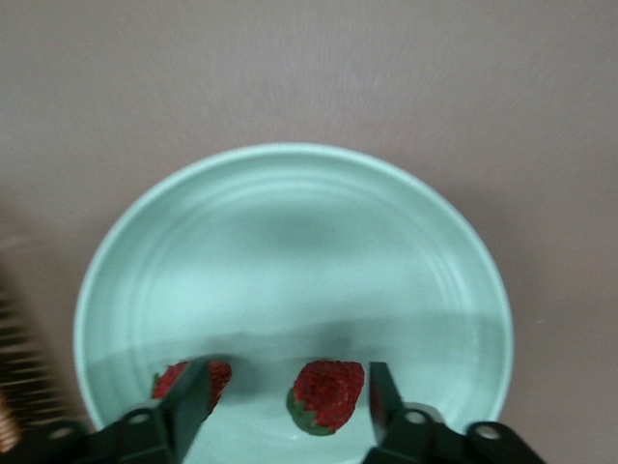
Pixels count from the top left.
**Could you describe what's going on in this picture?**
A pale turquoise plate with two red strawberries sits on a plain greyish-brown surface. The dark fingers of a gripper reach in from the bottom, one of them partly covering the left berry. Part of a brown, ridged object shows at the lower left edge.

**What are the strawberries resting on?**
They are resting on the pale turquoise plate.

**In a straight line, how far is the plate located at [289, 184] from the fingertips (mm)? Leave out the unit.**
86

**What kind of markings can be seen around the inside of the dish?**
It has faint circular rings running around just inside its rim.

